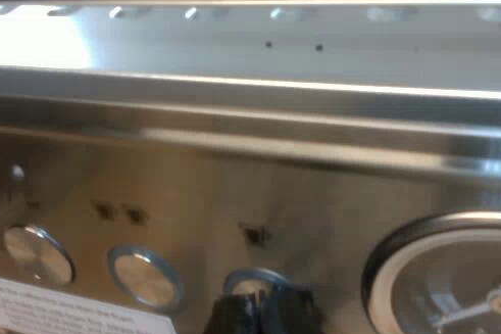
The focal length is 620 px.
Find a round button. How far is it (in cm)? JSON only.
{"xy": [33, 248], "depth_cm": 15.0}
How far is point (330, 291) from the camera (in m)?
0.117
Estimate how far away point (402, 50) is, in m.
0.097
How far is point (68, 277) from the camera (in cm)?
15.1
